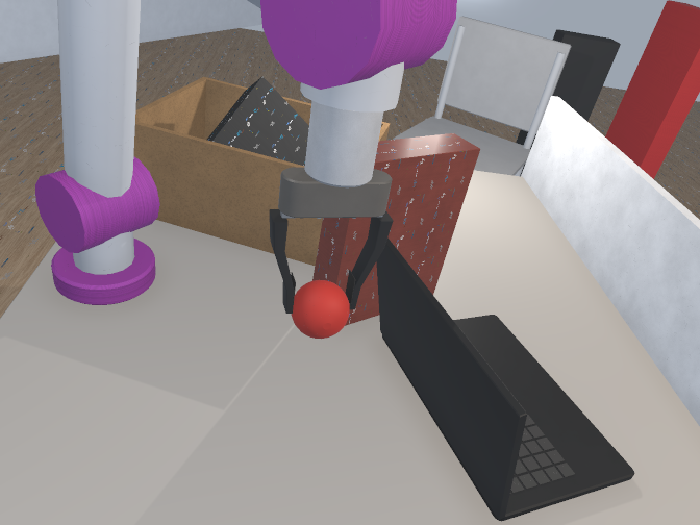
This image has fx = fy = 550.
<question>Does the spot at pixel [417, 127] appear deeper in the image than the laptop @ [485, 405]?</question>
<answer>Yes</answer>
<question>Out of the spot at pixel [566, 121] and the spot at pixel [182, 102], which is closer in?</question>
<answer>I'd say the spot at pixel [182, 102].</answer>
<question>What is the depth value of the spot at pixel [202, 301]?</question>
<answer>0.817 metres from the camera.</answer>
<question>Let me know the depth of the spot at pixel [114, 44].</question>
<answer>About 0.592 metres from the camera.</answer>
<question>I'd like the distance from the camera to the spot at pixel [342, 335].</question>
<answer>The camera is 0.808 metres from the spot at pixel [342, 335].</answer>
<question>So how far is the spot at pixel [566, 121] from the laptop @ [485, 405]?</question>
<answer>Around 0.914 metres.</answer>
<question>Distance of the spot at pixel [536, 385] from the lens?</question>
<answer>0.775 metres or so.</answer>
